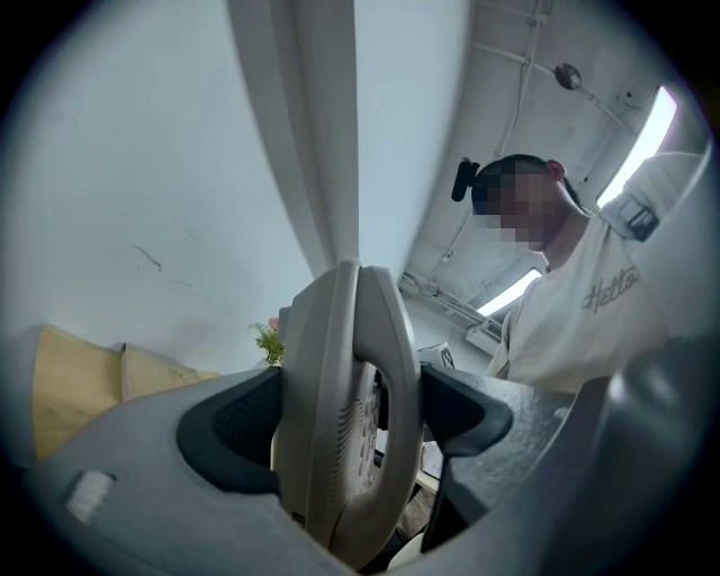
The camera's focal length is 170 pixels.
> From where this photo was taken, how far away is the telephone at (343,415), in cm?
It's 6.2 cm away.
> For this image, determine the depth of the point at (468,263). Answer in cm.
It's about 226.8 cm away.
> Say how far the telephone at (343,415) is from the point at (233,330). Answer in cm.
Around 62.1 cm, point to point.
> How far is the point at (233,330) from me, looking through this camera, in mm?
Somewhere near 503 mm.
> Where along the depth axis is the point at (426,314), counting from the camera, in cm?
I'd estimate 358.5 cm.
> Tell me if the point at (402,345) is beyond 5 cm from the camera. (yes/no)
yes
